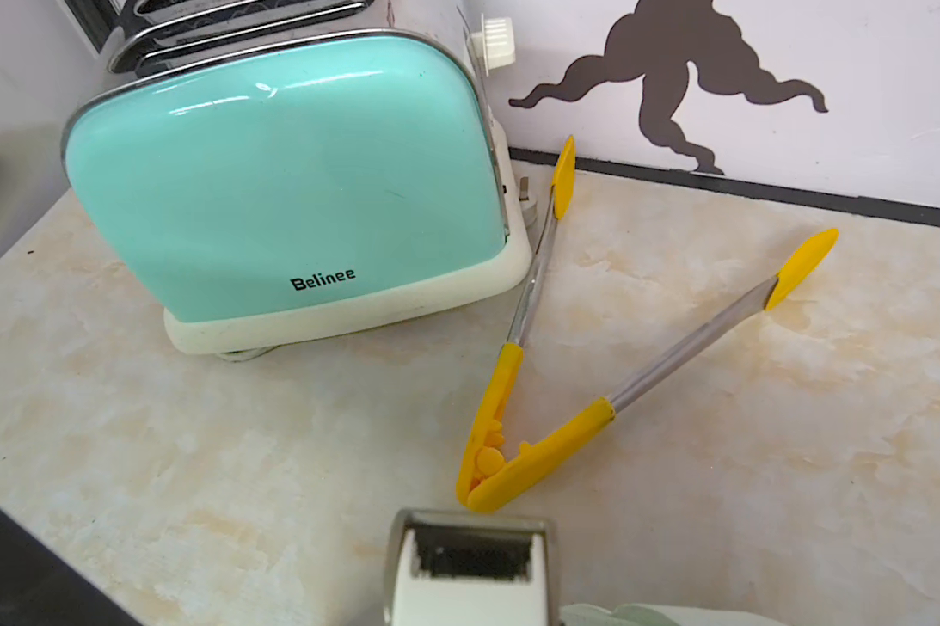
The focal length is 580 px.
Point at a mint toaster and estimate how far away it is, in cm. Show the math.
Position in the image: (290, 162)
Endpoints: (71, 182), (486, 99)
Apparent size = √((486 - 71)² + (182 - 99)²) = 423 px
Physical size ≈ 24.1 cm
Depth = focal length · physical size / apparent size = 580 · 24.1 / 423 = 33.0 cm
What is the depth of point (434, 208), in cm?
36.6
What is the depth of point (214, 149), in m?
0.320
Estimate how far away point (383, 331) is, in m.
0.449
